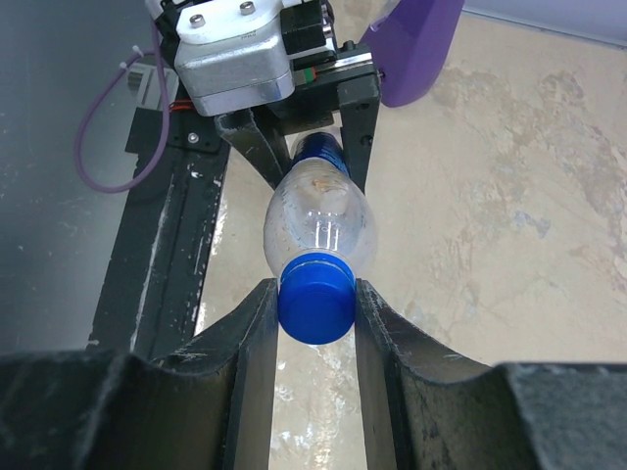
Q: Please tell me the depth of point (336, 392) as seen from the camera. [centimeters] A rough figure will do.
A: 4 cm
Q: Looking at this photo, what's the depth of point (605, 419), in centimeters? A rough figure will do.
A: 3 cm
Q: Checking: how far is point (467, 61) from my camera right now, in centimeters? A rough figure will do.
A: 61 cm
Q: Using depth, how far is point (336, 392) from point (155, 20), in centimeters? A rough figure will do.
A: 47 cm
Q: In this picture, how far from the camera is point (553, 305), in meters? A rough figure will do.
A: 0.52 m
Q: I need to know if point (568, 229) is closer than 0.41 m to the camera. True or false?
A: false
